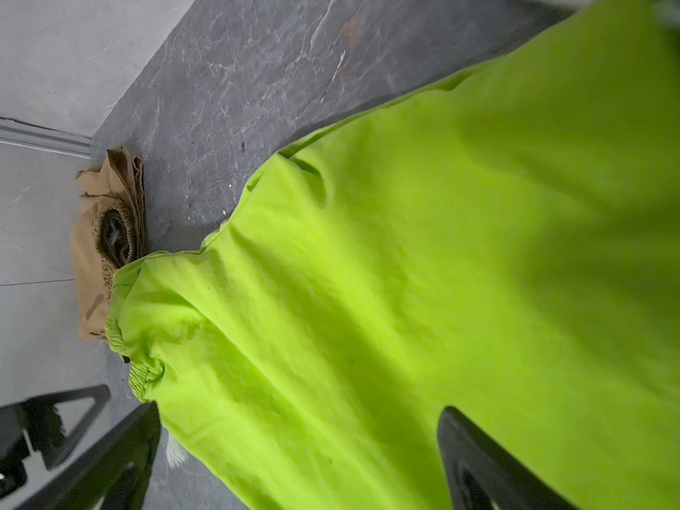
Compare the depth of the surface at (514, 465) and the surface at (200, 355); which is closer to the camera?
Weighing the surface at (514, 465) against the surface at (200, 355) for camera distance, the nearer is the surface at (514, 465).
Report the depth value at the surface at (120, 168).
The distance between the lens and the surface at (120, 168) is 38.4 centimetres.
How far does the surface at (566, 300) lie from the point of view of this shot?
In camera coordinates, the surface at (566, 300) has a depth of 13.3 centimetres.
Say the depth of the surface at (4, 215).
The camera sees the surface at (4, 215) at a depth of 47.1 centimetres.
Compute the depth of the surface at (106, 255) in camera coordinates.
The surface at (106, 255) appears at a camera distance of 37.8 centimetres.
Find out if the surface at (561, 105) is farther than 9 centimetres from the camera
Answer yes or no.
yes
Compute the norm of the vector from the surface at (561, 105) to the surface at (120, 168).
The surface at (561, 105) and the surface at (120, 168) are 49.2 centimetres apart.
